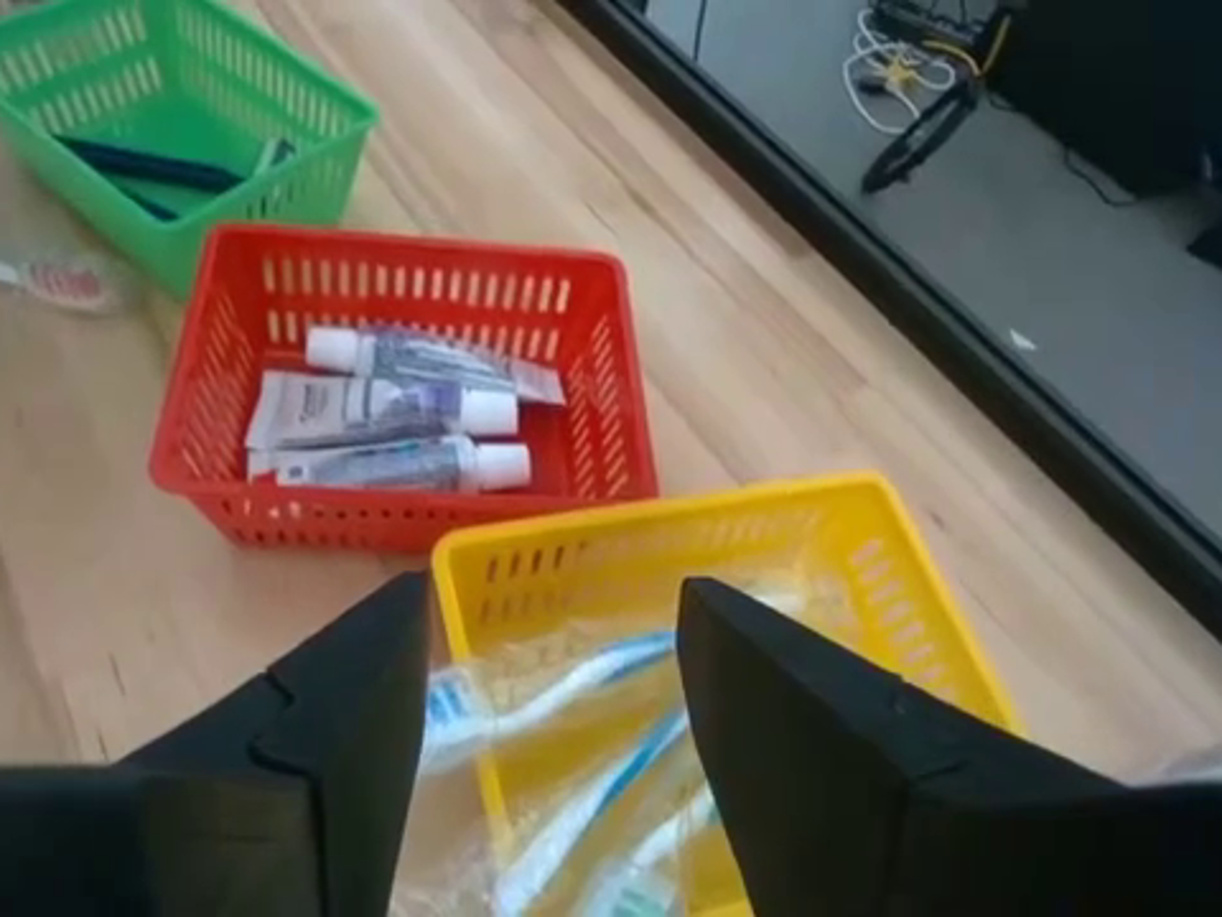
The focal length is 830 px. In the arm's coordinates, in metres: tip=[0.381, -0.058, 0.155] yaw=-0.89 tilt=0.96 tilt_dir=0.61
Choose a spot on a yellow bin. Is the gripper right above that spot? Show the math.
Yellow bin: at (731, 533)
Spot straight below the gripper: (496, 789)
Offset right in the picture ≈ 0.078 m
Offset up in the picture ≈ 0.086 m
Picture right, in the arm's axes = (cos(yaw), sin(yaw)) = (cos(-0.89), sin(-0.89)) = (0.629, -0.777)
Picture up, in the arm's axes = (-sin(yaw), cos(yaw)) = (0.777, 0.629)
Move = offset right × picture right + offset up × picture up = 0.078 × (0.629, -0.777) + 0.086 × (0.777, 0.629) = (0.116, -0.007) m
New position = tip + move = (0.381, -0.058) + (0.116, -0.007) = (0.497, -0.065) m
Distance to move = √(0.116² + (-0.007)²) = 0.116 m
Lined up (within 0.02 m)? 0.116 ≥ 0.02, so no
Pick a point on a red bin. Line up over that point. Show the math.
Red bin: at (413, 383)
Spot straight below the gripper: (496, 789)
Offset right in the picture ≈ -0.027 m
Offset up in the picture ≈ 0.149 m
Picture right, in the arm's axes = (cos(yaw), sin(yaw)) = (cos(-0.89), sin(-0.89)) = (0.629, -0.777)
Picture up, in the arm's axes = (-sin(yaw), cos(yaw)) = (0.777, 0.629)
Move = offset right × picture right + offset up × picture up = -0.027 × (0.629, -0.777) + 0.149 × (0.777, 0.629) = (0.099, 0.115) m
New position = tip + move = (0.381, -0.058) + (0.099, 0.115) = (0.480, 0.057) m
Distance to move = √(0.099² + 0.115²) = 0.152 m
Lined up before moving (within 0.02 m)? 0.152 ≥ 0.02, so no
